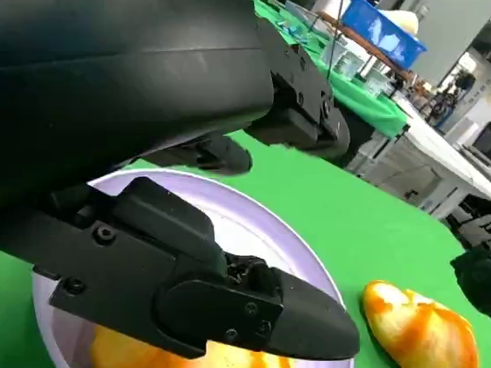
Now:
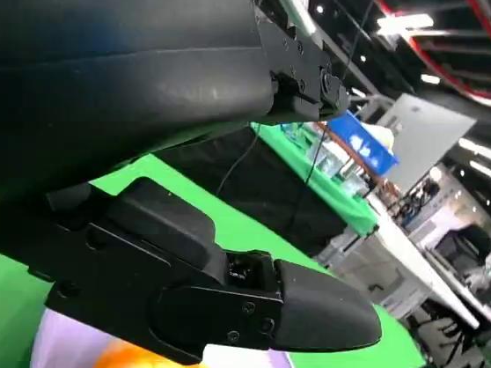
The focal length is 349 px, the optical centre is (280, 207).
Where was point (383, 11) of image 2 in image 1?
out of view
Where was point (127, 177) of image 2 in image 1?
hidden
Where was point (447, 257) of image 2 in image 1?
[487, 152]
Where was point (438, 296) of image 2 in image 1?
[480, 191]
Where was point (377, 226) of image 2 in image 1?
[407, 126]
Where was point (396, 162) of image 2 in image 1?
[423, 49]
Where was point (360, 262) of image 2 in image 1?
[392, 170]
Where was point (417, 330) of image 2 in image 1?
[458, 229]
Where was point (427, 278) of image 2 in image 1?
[466, 175]
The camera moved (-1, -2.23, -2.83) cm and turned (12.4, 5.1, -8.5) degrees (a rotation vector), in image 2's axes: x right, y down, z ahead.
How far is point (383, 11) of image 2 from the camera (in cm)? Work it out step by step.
In image 1: out of view, so can't triangulate
Depth by eye ≈ 539.5 cm
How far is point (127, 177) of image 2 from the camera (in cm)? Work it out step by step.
In image 1: hidden, so can't triangulate
Depth by eye ≈ 39.4 cm
